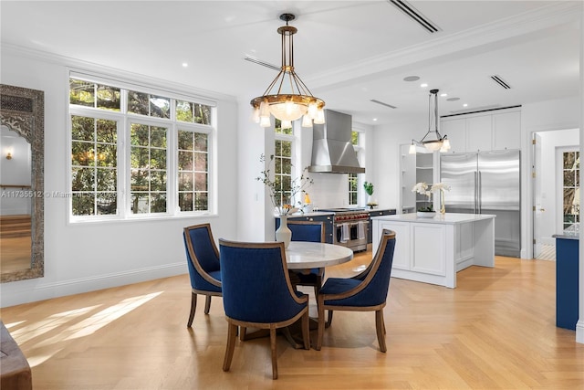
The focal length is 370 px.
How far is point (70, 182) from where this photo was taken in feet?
14.4

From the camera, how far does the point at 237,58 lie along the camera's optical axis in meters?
4.30

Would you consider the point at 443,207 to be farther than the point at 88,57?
Yes

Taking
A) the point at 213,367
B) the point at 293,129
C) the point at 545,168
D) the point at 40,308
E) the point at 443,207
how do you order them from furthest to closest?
the point at 545,168 > the point at 293,129 > the point at 443,207 > the point at 40,308 > the point at 213,367

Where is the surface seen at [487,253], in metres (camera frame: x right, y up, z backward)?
(3.12, -0.93, -5.85)

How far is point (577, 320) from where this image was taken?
127 inches

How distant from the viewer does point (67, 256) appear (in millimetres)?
4316

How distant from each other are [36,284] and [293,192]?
4.08m

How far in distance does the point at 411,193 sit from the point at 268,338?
19.9 feet

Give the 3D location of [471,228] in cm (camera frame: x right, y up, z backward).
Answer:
(289, -54, -591)

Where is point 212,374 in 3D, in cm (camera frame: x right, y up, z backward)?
(-54, -121, -248)

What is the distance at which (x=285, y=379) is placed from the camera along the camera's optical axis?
94.3 inches

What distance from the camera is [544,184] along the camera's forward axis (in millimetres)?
8250

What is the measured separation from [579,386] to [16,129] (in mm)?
5381

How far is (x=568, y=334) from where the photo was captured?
3.14 m

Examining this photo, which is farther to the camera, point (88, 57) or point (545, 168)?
point (545, 168)

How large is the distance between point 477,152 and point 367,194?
2428 millimetres

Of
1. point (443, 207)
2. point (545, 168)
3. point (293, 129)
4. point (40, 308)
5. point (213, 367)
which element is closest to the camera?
point (213, 367)

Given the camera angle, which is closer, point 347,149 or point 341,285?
point 341,285

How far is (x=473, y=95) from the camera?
19.4 ft

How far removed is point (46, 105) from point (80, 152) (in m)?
0.63

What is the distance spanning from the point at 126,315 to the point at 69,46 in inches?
114

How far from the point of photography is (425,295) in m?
4.29
